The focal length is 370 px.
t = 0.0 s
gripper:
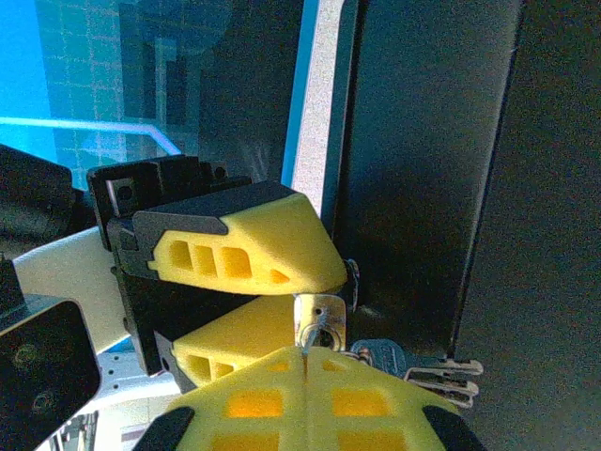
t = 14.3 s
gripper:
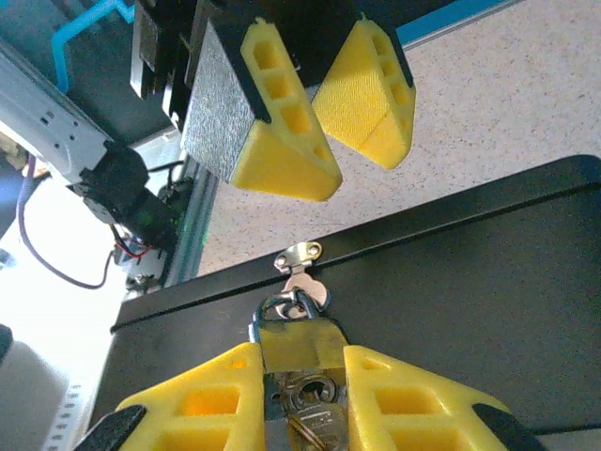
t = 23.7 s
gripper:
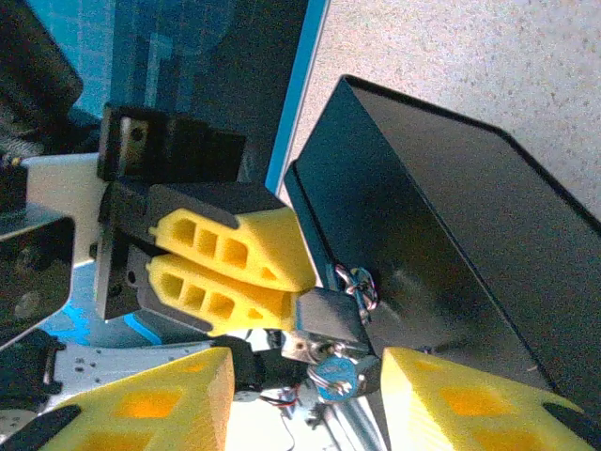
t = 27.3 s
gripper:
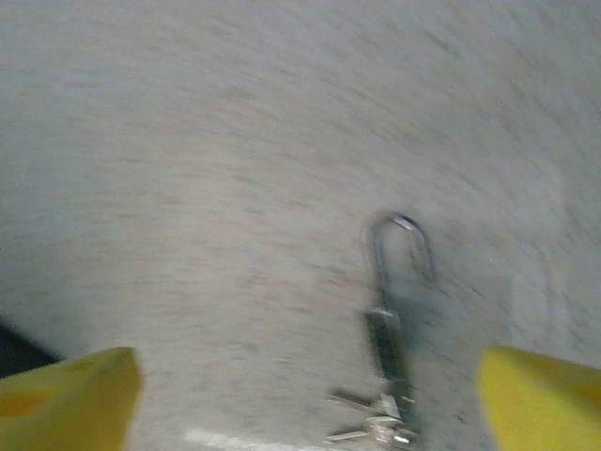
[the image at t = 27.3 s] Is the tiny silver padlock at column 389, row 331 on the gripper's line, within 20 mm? No.
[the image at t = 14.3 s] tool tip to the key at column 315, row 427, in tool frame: 2 mm right, 7 mm down, 12 mm back.
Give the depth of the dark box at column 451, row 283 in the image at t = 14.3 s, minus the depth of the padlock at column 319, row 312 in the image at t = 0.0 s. 20 mm.
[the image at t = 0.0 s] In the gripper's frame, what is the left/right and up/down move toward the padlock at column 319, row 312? 4 mm right, 3 mm up.
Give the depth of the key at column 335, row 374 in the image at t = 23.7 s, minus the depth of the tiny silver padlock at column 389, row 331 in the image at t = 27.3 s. -34 mm.
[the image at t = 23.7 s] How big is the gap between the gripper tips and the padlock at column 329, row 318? 43 mm.
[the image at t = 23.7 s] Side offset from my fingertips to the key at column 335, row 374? 10 mm right.
